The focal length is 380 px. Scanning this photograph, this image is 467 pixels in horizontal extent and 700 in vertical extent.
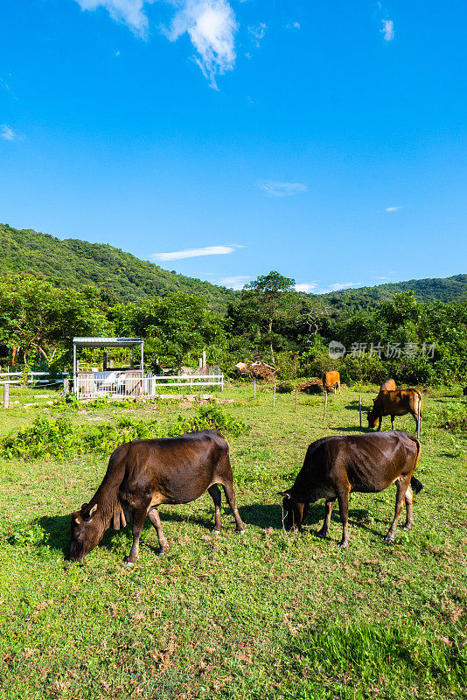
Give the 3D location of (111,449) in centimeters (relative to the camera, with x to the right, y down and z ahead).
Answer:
(-333, 271, 1030)

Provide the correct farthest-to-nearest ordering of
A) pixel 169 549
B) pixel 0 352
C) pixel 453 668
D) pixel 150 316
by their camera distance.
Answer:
pixel 0 352, pixel 150 316, pixel 169 549, pixel 453 668

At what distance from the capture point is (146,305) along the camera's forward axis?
1065 inches

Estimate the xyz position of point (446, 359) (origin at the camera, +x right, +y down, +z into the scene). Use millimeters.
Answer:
(13328, 575, 23641)

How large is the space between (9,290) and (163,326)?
10.5m

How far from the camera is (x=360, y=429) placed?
44.2 ft

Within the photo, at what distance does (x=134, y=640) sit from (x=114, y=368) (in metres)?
24.4

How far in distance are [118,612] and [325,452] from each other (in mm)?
3263

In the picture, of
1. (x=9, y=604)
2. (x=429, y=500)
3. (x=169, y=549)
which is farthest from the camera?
(x=429, y=500)

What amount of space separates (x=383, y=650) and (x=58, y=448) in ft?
29.3

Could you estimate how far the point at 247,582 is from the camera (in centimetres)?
468

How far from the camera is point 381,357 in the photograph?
1107 inches

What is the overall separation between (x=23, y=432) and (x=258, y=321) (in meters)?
32.2

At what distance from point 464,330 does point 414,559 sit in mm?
26260

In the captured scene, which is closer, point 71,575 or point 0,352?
point 71,575

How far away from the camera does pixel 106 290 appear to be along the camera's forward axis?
190ft

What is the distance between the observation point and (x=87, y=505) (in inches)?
201

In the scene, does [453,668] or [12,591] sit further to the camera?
[12,591]

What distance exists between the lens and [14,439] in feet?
33.1

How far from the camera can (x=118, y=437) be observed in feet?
35.4

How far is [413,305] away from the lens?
27.2 metres

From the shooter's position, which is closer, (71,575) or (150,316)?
(71,575)

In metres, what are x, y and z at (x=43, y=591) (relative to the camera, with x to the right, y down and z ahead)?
(-2.26, 2.88, 4.50)
